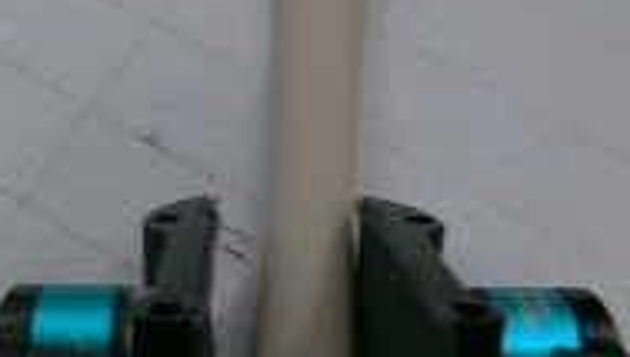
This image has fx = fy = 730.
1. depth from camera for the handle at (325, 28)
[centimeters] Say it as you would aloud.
Eleven centimetres
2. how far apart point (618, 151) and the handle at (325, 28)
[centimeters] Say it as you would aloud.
Six centimetres
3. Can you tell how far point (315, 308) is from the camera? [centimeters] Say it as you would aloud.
Nine centimetres
